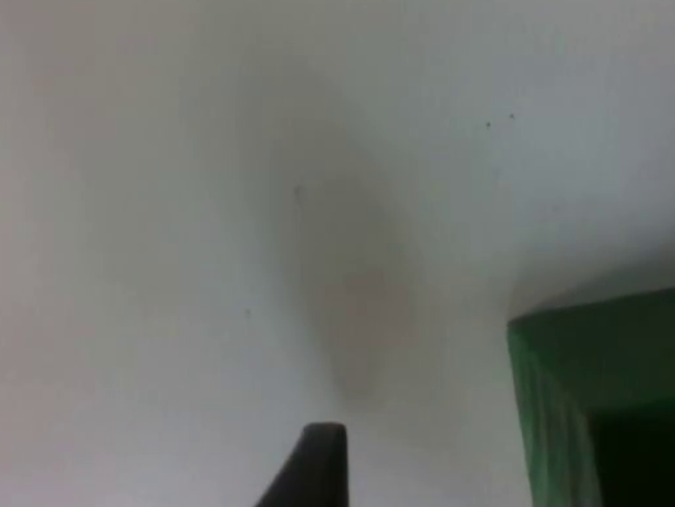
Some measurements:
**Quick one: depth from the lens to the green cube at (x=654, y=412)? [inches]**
3.8 in.

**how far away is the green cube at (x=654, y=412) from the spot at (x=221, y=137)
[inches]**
Best guess: 3.3 in.

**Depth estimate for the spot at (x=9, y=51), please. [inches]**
About 5.5 in from the camera.

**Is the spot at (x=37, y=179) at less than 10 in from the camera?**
yep

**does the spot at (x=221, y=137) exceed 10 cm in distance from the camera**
yep

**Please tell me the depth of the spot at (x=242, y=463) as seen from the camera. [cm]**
Depth: 14.8 cm.

